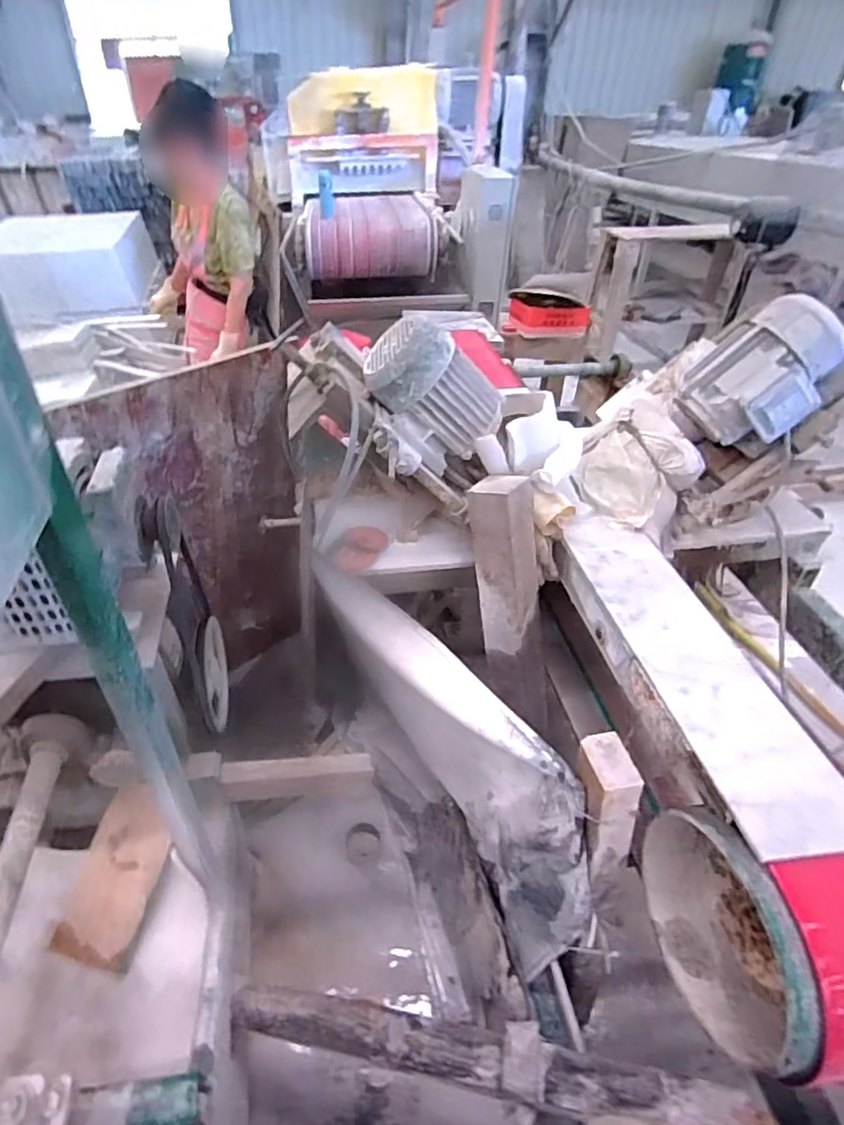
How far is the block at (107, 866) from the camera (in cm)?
88.2
